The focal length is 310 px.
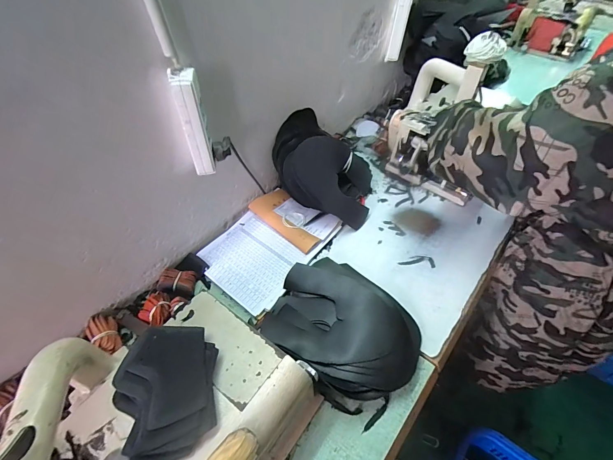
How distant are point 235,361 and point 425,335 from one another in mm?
359

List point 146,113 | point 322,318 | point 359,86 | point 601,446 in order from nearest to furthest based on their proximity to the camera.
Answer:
point 146,113
point 322,318
point 359,86
point 601,446

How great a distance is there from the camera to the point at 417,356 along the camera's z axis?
1.823ft

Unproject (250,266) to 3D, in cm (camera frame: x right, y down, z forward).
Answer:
(-12.5, 8.1, 69.8)

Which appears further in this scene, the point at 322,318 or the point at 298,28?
the point at 298,28

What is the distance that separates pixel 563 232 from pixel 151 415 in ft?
2.471

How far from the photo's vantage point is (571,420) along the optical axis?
45.46 inches

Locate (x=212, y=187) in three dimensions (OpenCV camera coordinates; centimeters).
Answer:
(-20.4, -9.3, 68.3)

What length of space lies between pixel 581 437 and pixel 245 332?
139.9cm

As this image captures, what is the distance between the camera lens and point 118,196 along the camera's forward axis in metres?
0.498

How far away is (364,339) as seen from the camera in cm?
56.5

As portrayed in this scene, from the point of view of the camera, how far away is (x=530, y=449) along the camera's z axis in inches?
45.20

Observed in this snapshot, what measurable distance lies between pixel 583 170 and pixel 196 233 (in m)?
0.689

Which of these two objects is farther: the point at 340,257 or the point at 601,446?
the point at 601,446

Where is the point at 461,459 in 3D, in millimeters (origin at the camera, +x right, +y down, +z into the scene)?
(415, 612, 839)

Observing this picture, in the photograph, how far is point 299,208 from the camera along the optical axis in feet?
2.599

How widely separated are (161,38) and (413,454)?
1.369 metres

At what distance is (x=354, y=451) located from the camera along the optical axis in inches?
19.08

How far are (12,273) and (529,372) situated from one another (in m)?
1.001

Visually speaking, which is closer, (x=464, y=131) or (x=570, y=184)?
(x=570, y=184)

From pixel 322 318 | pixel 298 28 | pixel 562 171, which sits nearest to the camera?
pixel 562 171

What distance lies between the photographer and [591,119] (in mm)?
394

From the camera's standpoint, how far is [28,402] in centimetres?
30.4
